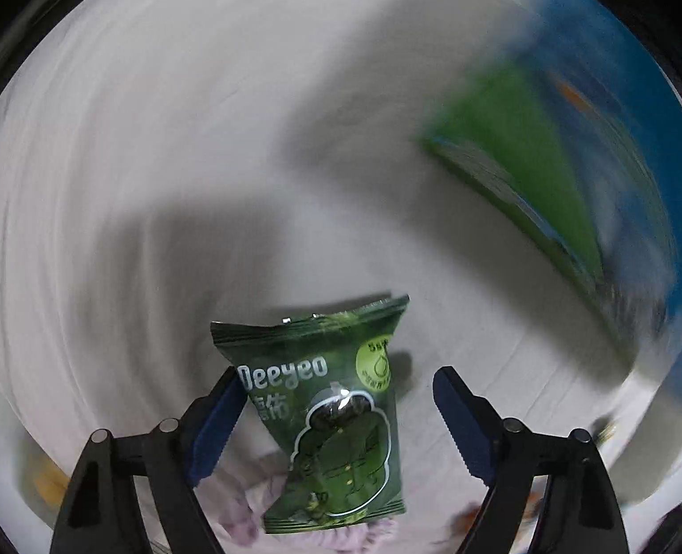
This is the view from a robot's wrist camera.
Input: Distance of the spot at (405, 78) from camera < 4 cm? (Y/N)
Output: N
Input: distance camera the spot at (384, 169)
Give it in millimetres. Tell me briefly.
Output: Looking through the camera, the spot at (384, 169) is about 94 mm away.
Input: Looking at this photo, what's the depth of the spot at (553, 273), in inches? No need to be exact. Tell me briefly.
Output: The spot at (553, 273) has a depth from the camera of 4 in.
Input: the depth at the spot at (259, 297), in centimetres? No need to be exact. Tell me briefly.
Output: From where the picture was taken, the spot at (259, 297) is about 9 cm away.
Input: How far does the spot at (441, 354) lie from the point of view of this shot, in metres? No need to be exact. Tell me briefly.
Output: The distance between the lens and the spot at (441, 354) is 0.10 m.
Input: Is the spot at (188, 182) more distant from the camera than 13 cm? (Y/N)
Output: N
